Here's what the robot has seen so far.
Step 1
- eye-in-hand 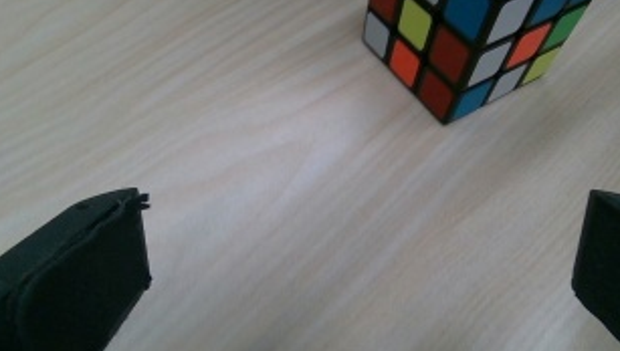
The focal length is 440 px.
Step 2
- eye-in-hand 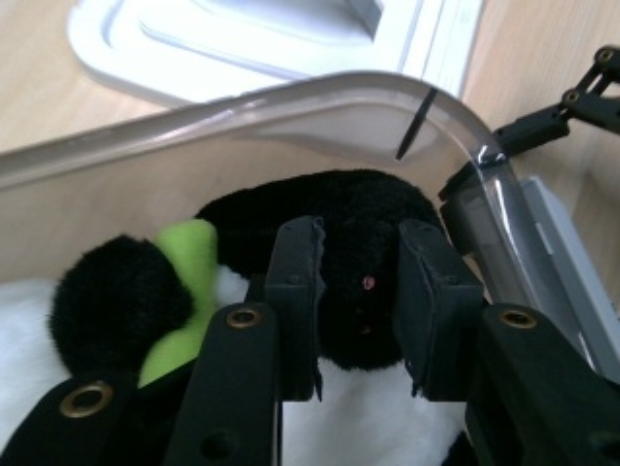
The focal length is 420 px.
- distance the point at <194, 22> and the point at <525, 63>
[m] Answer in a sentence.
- The distance from the point at <194, 22> to the point at <525, 63> is 0.214 m.
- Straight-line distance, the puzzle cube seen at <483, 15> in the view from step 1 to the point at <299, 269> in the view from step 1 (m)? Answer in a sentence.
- The distance separating the puzzle cube seen at <483, 15> in the view from step 1 and the point at <299, 269> in the view from step 1 is roughly 0.095 m.
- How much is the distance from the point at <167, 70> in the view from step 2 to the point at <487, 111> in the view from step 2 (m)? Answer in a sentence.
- The point at <487, 111> in the view from step 2 lies at a distance from the point at <167, 70> in the view from step 2 of about 0.199 m.
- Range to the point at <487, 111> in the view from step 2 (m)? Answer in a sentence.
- The point at <487, 111> in the view from step 2 is at a depth of 0.255 m.
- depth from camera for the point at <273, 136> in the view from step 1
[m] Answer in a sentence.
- The distance between the lens and the point at <273, 136> in the view from step 1 is 0.164 m.
